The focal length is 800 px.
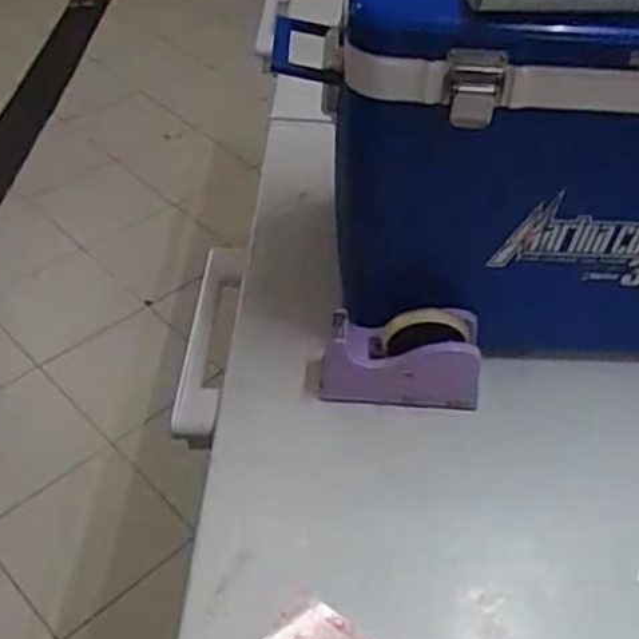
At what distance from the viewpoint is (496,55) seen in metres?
0.589

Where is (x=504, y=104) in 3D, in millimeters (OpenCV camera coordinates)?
(147, -171, 617)

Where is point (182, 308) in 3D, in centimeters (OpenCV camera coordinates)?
(-36.7, -3.3, 220.6)

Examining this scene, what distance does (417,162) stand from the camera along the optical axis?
68.6 centimetres

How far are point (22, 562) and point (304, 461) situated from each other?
112.2 cm

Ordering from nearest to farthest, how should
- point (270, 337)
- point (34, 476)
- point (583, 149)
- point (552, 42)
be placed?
point (552, 42), point (583, 149), point (270, 337), point (34, 476)

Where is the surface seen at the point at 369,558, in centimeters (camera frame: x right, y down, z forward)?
(4.4, 20.6, 71.0)

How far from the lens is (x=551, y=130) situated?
636 mm

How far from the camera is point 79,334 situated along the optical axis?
216.5 cm

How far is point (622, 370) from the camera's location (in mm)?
836

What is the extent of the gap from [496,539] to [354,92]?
1.333ft

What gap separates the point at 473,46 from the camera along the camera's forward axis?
0.585m

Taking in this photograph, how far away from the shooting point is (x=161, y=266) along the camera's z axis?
2292 millimetres

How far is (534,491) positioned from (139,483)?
1237 mm

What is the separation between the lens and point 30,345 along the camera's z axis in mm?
2128

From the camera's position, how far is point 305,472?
77.2 cm

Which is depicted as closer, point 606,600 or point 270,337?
point 606,600

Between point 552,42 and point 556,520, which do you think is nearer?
point 552,42

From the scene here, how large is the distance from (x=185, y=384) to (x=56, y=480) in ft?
3.452

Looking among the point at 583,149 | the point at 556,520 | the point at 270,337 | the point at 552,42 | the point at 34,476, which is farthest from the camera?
the point at 34,476

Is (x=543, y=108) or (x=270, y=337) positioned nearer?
(x=543, y=108)

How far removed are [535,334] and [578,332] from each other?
44 millimetres

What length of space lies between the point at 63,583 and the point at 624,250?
1.338 metres
